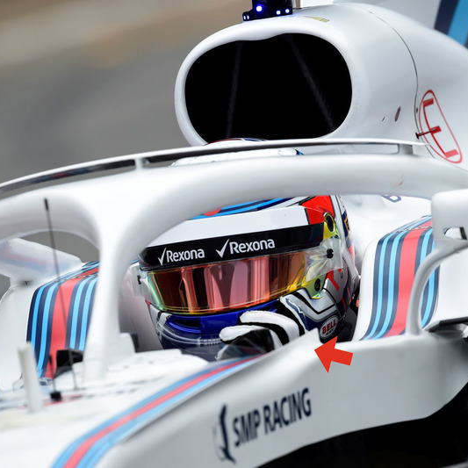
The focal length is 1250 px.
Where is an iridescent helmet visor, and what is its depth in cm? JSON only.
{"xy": [241, 279], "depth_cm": 169.9}
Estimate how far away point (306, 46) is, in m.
2.227
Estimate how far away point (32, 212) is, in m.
1.506
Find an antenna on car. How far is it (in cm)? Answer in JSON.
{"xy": [62, 300], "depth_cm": 131.9}
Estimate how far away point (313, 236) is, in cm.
175.7
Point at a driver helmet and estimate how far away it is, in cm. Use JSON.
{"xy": [249, 270], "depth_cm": 170.0}
